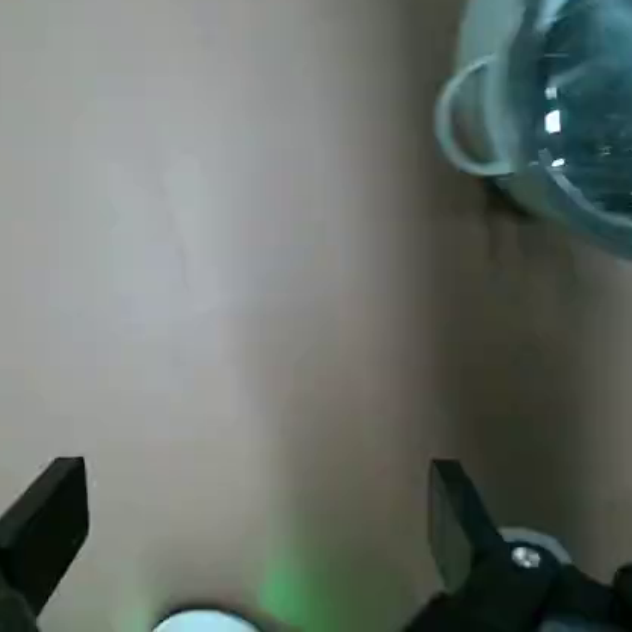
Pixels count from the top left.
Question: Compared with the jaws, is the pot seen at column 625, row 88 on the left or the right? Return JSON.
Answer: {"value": "right"}

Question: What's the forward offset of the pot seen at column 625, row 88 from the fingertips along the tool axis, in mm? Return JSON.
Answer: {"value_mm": 220}

